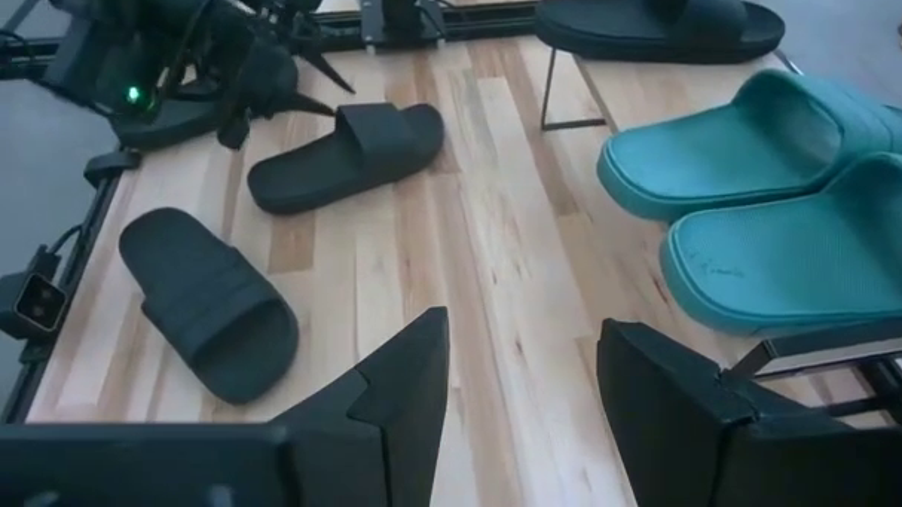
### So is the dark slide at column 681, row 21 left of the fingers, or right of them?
right

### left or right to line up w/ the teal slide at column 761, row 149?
right

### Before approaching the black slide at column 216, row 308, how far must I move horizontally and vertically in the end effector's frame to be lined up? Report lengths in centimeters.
left 23 centimeters and down 14 centimeters

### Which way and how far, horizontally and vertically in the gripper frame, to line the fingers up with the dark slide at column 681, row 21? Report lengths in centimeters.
right 17 centimeters and up 9 centimeters

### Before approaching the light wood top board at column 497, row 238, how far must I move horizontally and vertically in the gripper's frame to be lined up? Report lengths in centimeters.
right 1 centimeter; down 13 centimeters

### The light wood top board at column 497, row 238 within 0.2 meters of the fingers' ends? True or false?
false

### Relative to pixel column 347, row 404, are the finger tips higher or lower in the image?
higher

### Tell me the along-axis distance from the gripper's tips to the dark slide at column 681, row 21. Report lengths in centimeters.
approx. 38 centimeters

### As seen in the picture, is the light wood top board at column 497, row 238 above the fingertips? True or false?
true

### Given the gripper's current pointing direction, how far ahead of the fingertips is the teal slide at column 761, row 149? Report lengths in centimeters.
approx. 26 centimeters

